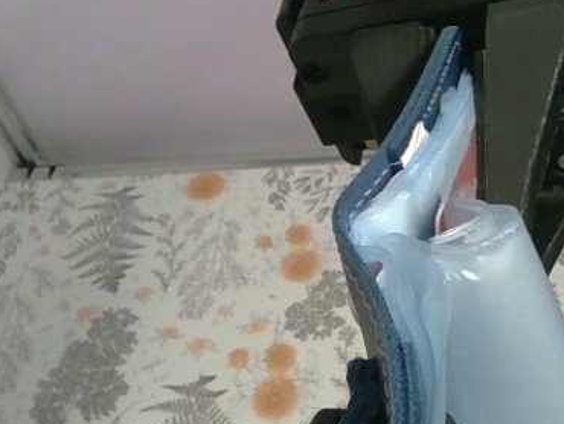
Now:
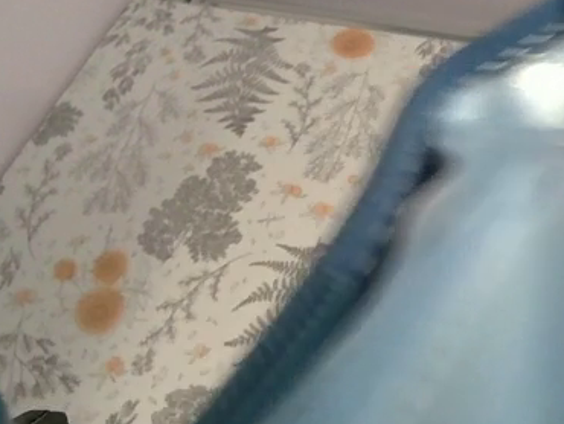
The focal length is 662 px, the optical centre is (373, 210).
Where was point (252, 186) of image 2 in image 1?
[132, 338]
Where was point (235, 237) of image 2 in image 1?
[122, 389]
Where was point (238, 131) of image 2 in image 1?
[112, 289]
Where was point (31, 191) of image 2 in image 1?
out of view
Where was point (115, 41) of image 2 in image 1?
out of view
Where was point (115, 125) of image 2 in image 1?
out of view
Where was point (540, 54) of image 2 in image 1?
moved
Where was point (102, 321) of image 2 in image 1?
out of view
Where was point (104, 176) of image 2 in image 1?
out of view
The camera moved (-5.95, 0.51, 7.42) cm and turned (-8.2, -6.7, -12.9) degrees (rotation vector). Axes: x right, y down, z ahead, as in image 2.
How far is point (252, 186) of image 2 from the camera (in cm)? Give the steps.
Same point in image 1: (132, 338)
Lens distortion: small
With the camera's turn undone = (132, 338) rotated by (8.2, 6.7, 12.9) degrees = (207, 194)
Disparity in x = 207 - 252 = -45 px
Pixels from centre = 207 - 373 = -166 px
Depth = (focal length · move right - pixels from centre · move ahead) / disparity = (662 · (-5.95) - (-166) · 7.42) / (-45) = (-3938.9 - (-1231.72)) / (-45) = -2707.18 / (-45) = 60.2 cm
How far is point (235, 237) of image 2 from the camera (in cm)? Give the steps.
Same point in image 1: (122, 389)
Lens distortion: small
With the camera's turn undone = (122, 389) rotated by (8.2, 6.7, 12.9) degrees = (190, 238)
Disparity in x = 190 - 235 = -45 px
Pixels from centre = 190 - 373 = -183 px
Depth = (focal length · move right - pixels from centre · move ahead) / disparity = (662 · (-5.95) - (-183) · 7.42) / (-45) = (-3938.9 - (-1357.86)) / (-45) = -2581.04 / (-45) = 57.4 cm
